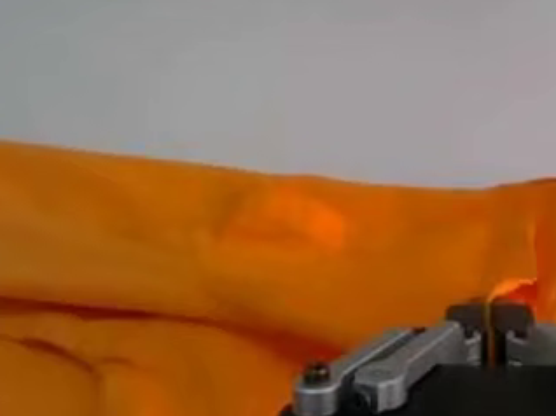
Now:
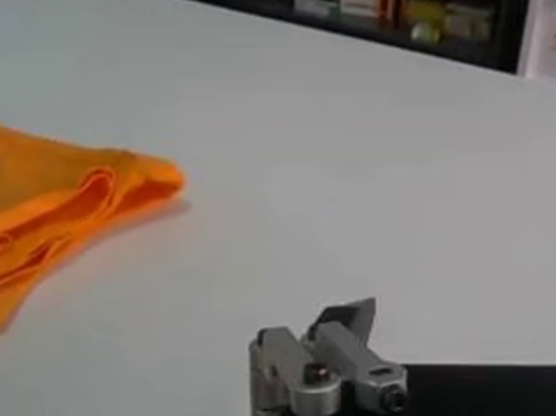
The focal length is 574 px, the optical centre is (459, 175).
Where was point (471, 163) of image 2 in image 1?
[458, 67]
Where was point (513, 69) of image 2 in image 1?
out of view
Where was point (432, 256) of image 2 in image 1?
[421, 167]
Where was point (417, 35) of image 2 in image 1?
out of view
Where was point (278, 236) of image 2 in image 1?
[263, 159]
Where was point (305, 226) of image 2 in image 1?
[289, 146]
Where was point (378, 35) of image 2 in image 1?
out of view
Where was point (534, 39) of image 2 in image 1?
out of view
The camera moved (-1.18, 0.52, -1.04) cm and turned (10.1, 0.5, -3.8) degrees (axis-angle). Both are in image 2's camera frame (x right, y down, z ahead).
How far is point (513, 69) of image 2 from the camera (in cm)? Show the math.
Same point in image 1: out of view, so can't triangulate
Estimated depth ≈ 170.8 cm
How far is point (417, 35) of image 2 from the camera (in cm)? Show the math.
Same point in image 1: out of view, so can't triangulate
Estimated depth ≈ 176.4 cm
